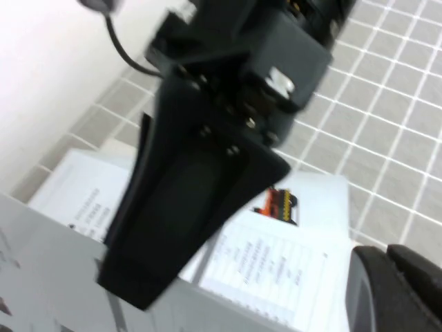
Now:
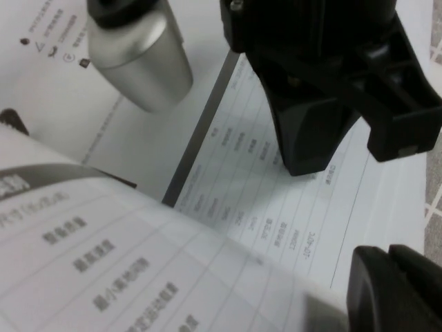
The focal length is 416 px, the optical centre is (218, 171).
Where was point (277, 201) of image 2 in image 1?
out of view
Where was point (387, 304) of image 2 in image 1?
on the gripper
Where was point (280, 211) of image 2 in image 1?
out of view
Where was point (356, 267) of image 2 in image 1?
on the gripper
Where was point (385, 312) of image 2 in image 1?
on the gripper
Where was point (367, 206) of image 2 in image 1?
out of view
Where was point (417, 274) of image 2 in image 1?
on the gripper
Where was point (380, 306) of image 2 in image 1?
on the gripper
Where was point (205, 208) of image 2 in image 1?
out of view
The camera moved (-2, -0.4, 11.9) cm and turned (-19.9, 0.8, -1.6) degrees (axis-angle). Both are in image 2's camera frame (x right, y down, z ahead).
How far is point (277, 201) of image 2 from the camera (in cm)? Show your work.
In image 1: out of view, so can't triangulate
Depth ≈ 29.2 cm
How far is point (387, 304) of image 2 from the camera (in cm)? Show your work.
In image 1: it moves with the camera, so can't triangulate
Depth ≈ 8.0 cm
